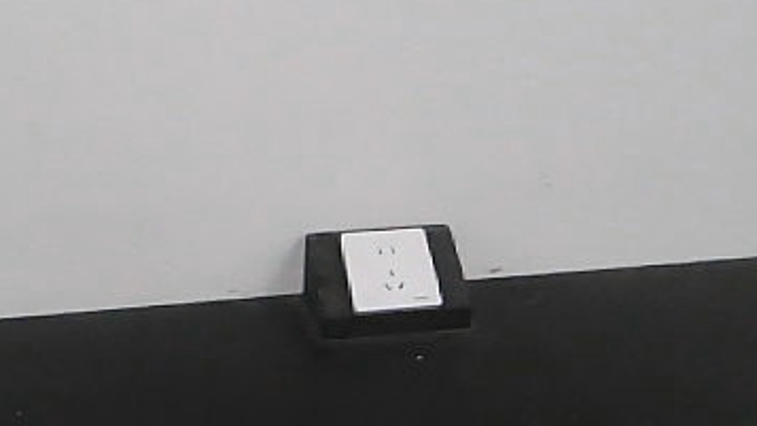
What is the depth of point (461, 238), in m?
1.049
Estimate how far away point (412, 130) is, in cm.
100.0
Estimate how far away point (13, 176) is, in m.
0.952
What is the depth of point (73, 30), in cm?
90.6
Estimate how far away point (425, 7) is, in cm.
95.0
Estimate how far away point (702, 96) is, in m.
1.048
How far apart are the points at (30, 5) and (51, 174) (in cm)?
15.7
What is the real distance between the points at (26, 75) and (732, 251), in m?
0.763
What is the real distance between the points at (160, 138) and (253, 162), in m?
0.092
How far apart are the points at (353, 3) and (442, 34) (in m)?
0.092
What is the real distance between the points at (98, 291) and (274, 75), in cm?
27.2
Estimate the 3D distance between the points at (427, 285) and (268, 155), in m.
0.194
